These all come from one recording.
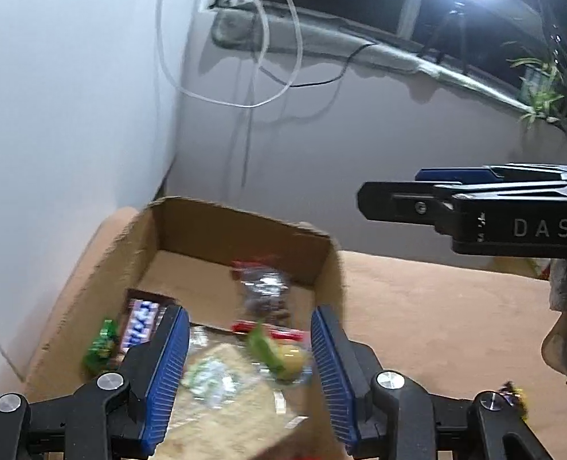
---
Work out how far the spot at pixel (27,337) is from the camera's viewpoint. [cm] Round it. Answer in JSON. {"value_cm": 21}
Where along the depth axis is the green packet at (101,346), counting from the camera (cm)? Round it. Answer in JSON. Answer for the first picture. {"value_cm": 21}
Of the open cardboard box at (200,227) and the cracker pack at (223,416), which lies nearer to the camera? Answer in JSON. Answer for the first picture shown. {"value": "cracker pack"}
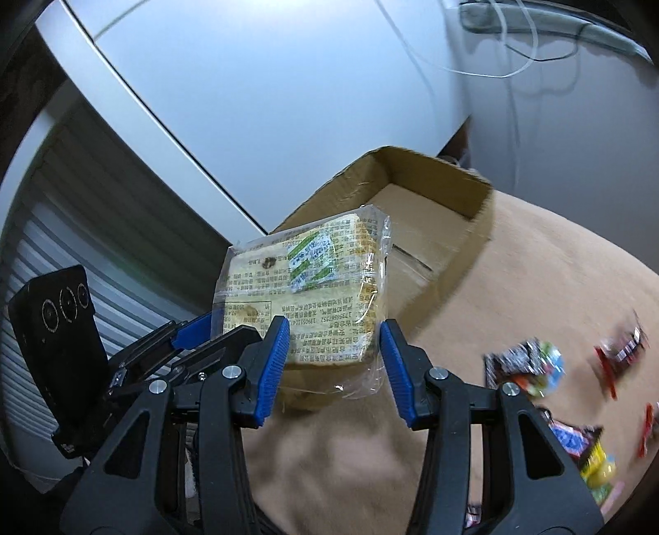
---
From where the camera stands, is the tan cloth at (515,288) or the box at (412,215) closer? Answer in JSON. {"value": "tan cloth"}
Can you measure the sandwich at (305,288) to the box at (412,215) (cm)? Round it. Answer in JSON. {"value_cm": 20}
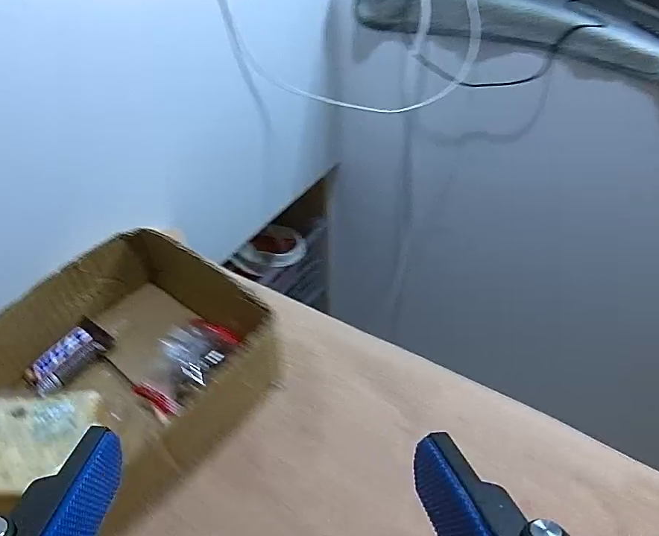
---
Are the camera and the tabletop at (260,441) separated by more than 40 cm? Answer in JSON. {"value": false}
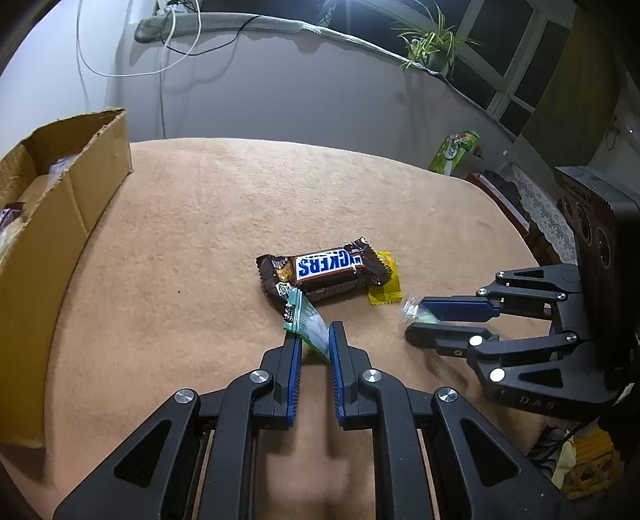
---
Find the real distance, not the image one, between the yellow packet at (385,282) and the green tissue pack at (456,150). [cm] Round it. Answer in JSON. {"value_cm": 89}
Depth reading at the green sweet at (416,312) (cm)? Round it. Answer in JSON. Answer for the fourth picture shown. {"value_cm": 16}
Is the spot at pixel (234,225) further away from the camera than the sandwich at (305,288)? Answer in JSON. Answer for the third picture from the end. {"value": true}
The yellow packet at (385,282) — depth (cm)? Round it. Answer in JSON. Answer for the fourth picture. {"value_cm": 16}
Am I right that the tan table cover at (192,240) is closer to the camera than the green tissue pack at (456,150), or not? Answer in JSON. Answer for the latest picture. {"value": true}
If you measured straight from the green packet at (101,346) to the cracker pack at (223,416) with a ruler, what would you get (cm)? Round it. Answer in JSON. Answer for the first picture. {"value_cm": 10}
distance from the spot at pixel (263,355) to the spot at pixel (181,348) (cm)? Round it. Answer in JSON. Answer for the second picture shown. {"value_cm": 11}
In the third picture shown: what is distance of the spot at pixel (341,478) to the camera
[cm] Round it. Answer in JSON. {"value_cm": 26}
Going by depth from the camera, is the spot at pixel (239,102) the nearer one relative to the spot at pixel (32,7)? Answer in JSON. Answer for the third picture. {"value": false}
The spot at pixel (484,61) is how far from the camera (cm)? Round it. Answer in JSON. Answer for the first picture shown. {"value_cm": 73}
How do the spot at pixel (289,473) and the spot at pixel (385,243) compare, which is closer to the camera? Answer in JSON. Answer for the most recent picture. {"value": "spot at pixel (289,473)"}
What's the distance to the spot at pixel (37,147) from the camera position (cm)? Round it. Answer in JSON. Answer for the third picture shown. {"value_cm": 31}
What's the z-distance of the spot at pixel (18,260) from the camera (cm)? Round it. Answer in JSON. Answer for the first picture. {"value_cm": 19}
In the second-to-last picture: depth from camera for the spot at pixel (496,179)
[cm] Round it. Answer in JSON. {"value_cm": 64}
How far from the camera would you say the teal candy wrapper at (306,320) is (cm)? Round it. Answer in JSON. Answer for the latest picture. {"value_cm": 12}
